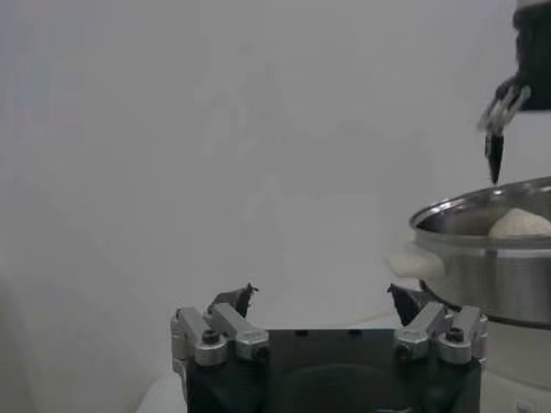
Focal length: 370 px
Q: For this image, determine the depth of the point at [461, 144]. Write numbers in words.
A: Six hundred sixty-four millimetres.
Q: How far off is the point at [205, 112] from whoever took this picture? Write numbers in words.
A: Six hundred forty-two millimetres.
Q: Give me the range from the camera to the point at [101, 278]. Write numbers in words.
A: Six hundred sixty-five millimetres.
Q: Now find how far the point at [461, 144] is from the point at [205, 112]. Write numbers in words.
A: Four hundred sixty-eight millimetres.
Q: What distance is the point at [311, 71] from the camera at? Write numbers in words.
A: Six hundred forty-three millimetres.
Q: What's the spatial distance between the point at [311, 71] and the point at [49, 205]? Write numbers in words.
A: Four hundred ninety-nine millimetres.
Q: From where this photo was taken, how far away is the point at [14, 301]? Write numbers in words.
A: Six hundred fifty-nine millimetres.
